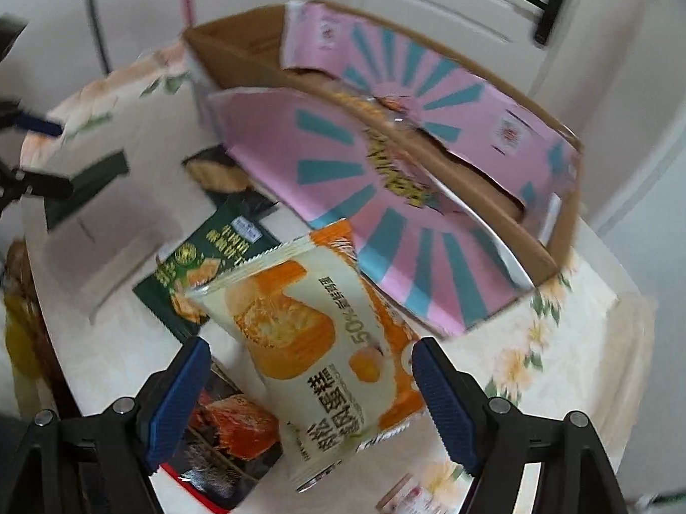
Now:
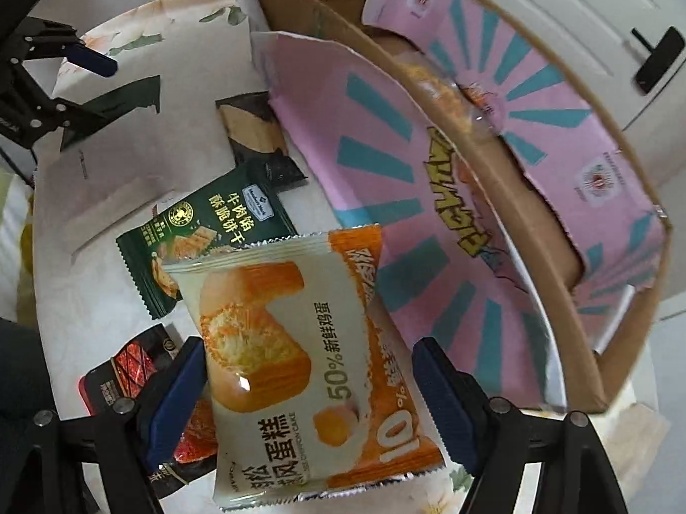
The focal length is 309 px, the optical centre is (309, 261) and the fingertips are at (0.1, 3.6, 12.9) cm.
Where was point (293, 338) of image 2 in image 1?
[312, 307]
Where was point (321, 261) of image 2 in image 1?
[312, 253]
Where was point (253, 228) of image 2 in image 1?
[249, 249]
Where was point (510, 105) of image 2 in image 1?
[421, 100]
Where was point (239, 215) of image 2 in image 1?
[235, 242]
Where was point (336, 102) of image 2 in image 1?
[286, 135]
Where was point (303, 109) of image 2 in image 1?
[258, 150]
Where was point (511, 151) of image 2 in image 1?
[433, 137]
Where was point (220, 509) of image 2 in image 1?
[297, 492]
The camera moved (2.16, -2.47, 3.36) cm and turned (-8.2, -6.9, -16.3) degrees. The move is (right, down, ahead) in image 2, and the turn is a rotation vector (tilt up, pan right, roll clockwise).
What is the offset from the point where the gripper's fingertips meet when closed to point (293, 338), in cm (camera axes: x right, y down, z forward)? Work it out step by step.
In image 1: (312, 307)
Lens distortion: small
Without the rotation = (312, 307) rotated by (8.2, 6.9, 16.3) degrees = (342, 267)
Parallax in y = 267 − 338 = -71 px
Pixels from centre = 267 − 261 = 6 px
Depth = (focal length × move down − pixels from centre × move ahead) ÷ parallax = (309 × (-2.47) − 6 × 3.36) ÷ (-71) = (-763.23 − 20.16) ÷ (-71) = -783.39 ÷ (-71) = 11.0 cm
Right of the camera = (x − centre x) × depth ÷ focal length = (293 − 309) × 11.0 ÷ 309 = -0.6 cm
Down from the camera = (y − centre y) × depth ÷ focal length = (338 − 261) × 11.0 ÷ 309 = 2.7 cm
From the fingertips = (right, down, depth) − fingertips = (-0.6, 2.7, 11.0) − (0.1, 3.6, 12.9) = (-0.7, -0.9, -1.9) cm
Would the fingertips close on that exact spot? maybe
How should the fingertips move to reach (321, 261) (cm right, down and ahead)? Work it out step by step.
In image 1: (312, 253)
Lens distortion: small
Without the rotation = (312, 253) rotated by (8.2, 6.9, 16.3) degrees = (358, 215)
Parallax in y = 215 − 261 = -46 px
Pixels from centre = 215 − 261 = -46 px
Depth = (focal length × move down − pixels from centre × move ahead) ÷ parallax = (309 × (-2.47) − (-46) × 3.36) ÷ (-46) = (-763.23 − (-154.56)) ÷ (-46) = -608.67 ÷ (-46) = 13.2 cm
Right of the camera = (x − centre x) × depth ÷ focal length = (321 − 309) × 13.2 ÷ 309 = 0.5 cm
Down from the camera = (y − centre y) × depth ÷ focal length = (261 − 261) × 13.2 ÷ 309 = 0.0 cm
From the fingertips = (right, down, depth) − fingertips = (0.5, 0.0, 13.2) − (0.1, 3.6, 12.9) = (0.4, -3.6, 0.3) cm
Would the fingertips close on that exact spot? no
